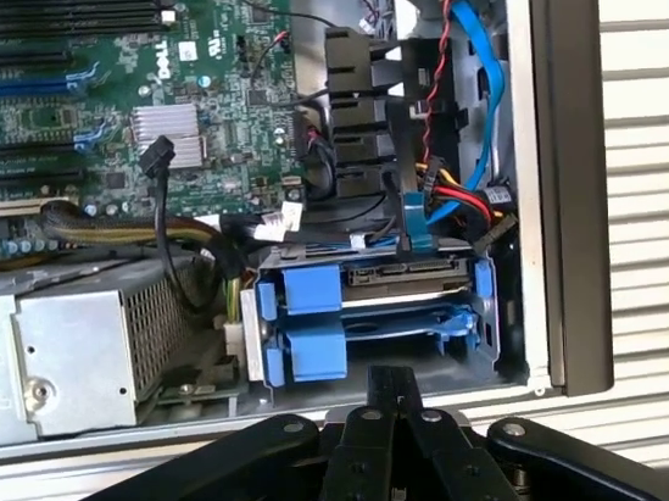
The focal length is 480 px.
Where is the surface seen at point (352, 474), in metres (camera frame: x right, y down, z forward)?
(0.003, 0.039, 0.084)

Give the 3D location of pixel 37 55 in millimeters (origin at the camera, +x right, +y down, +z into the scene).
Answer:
(-209, -137, 342)

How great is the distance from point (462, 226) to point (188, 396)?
0.176 metres

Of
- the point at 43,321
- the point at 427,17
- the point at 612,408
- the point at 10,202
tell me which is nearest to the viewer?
the point at 43,321

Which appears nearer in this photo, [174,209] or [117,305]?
[117,305]

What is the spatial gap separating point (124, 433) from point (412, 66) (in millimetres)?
243

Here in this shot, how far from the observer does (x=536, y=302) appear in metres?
0.221

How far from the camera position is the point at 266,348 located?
23.5 cm

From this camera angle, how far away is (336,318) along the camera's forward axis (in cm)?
25.5

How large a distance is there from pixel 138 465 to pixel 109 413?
27mm

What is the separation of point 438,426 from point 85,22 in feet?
1.209

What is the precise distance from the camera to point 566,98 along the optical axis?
213mm

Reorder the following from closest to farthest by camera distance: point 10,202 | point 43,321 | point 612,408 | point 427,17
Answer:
point 43,321 → point 427,17 → point 10,202 → point 612,408

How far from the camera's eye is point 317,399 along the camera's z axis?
0.798 feet

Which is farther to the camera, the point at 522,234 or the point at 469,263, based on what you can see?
the point at 469,263

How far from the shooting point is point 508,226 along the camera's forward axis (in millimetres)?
217

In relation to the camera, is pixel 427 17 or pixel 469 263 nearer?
pixel 469 263

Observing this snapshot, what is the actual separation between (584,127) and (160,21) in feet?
0.935

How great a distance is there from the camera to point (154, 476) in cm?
8.7

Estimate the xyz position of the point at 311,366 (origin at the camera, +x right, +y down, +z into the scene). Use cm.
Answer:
(-1.1, 5.6, 23.2)

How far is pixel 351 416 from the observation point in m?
0.110

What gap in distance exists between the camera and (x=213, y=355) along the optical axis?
28.6 cm

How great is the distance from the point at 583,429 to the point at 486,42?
353 millimetres
